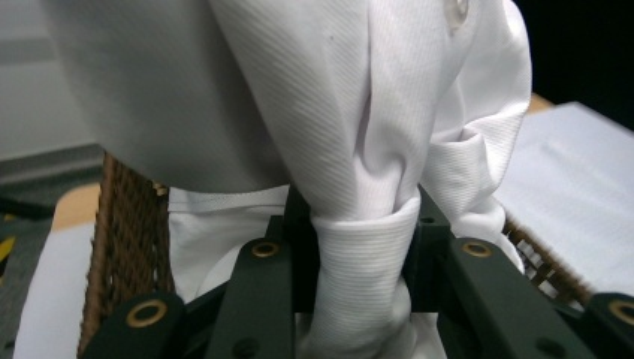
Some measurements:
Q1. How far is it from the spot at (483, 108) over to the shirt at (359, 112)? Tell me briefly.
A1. The Euclidean distance from the spot at (483, 108) to the shirt at (359, 112) measures 0.076 m.

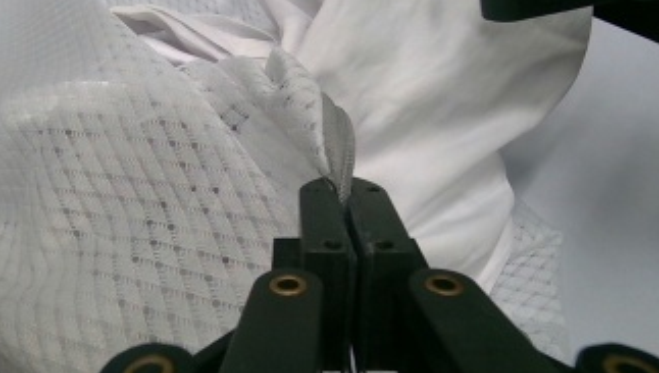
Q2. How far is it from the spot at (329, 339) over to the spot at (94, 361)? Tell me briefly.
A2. The Euclidean distance from the spot at (329, 339) to the spot at (94, 361) measures 0.080 m.

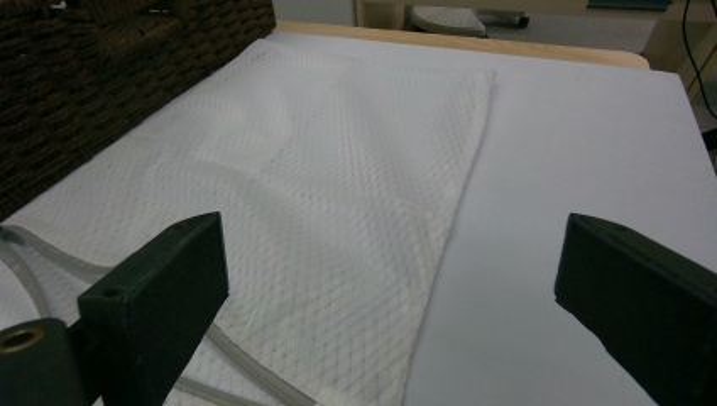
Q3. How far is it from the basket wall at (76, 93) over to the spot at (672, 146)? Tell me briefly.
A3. The Euclidean distance from the basket wall at (76, 93) to the spot at (672, 146) measures 0.443 m.

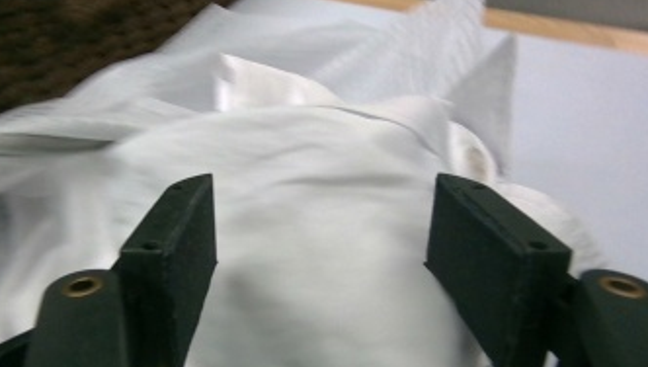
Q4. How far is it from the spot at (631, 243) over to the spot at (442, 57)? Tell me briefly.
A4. The Euclidean distance from the spot at (631, 243) to the spot at (442, 57) measures 0.158 m.

